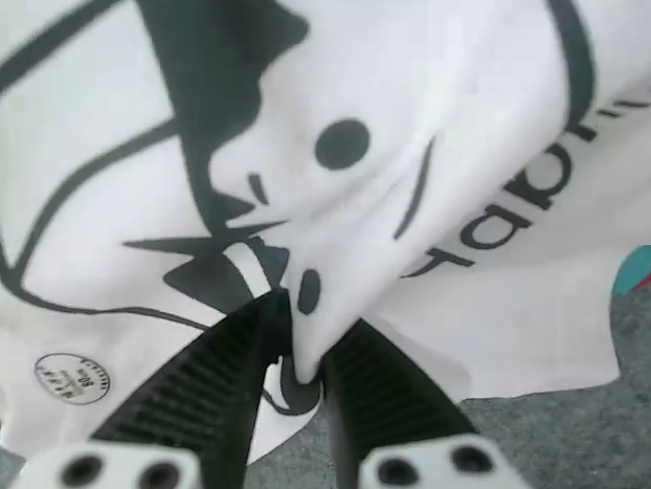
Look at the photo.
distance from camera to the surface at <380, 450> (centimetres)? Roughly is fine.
8 centimetres.
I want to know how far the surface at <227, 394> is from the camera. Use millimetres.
93 millimetres.
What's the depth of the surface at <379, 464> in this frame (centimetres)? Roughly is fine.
7 centimetres.
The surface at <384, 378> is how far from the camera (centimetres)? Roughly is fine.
10 centimetres.
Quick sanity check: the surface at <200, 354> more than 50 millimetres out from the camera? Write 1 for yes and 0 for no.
1
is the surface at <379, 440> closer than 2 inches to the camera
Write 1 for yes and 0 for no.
0
